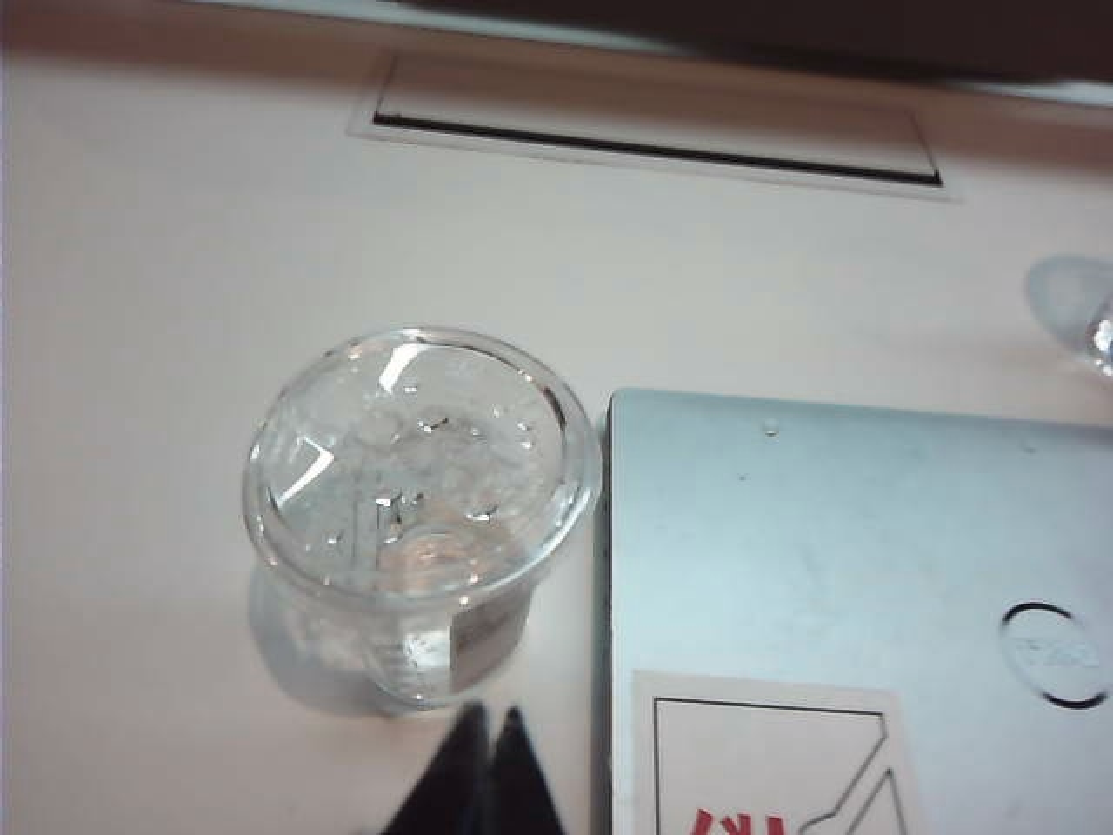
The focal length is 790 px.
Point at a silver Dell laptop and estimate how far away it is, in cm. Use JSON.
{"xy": [913, 557], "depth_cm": 30.8}
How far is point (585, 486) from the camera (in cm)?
21.0
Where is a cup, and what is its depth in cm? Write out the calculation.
Pixel: (423, 470)
Opposite edges: (306, 616), (543, 366)
Apparent size = sqrt((543 - 306)^2 + (616 - 366)^2) = 344 px
Real size ≈ 9.2 cm
Distance from the camera = focal length * real size / apparent size = 790 * 9.2 / 344 = 21.1 cm
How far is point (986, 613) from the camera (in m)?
0.30
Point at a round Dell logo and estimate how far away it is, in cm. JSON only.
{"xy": [1049, 651], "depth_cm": 28.9}
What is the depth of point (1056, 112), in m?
0.61
